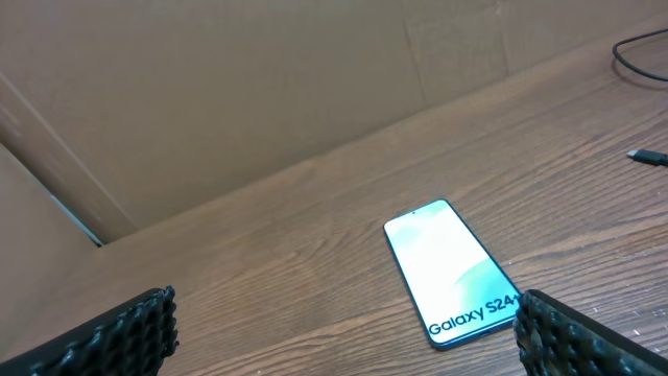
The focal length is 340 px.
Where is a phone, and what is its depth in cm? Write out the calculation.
Pixel: (464, 292)
Edges: (409, 289), (489, 257)
Size in the image = √((489 - 409)² + (289 - 257)²) = 86 px
True size ≈ 7.2 cm
Distance = focal length · true size / size in the image = 340 · 7.2 / 86 = 28.5 cm
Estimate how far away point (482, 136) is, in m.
0.456
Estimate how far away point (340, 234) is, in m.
0.403
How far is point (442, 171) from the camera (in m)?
0.424
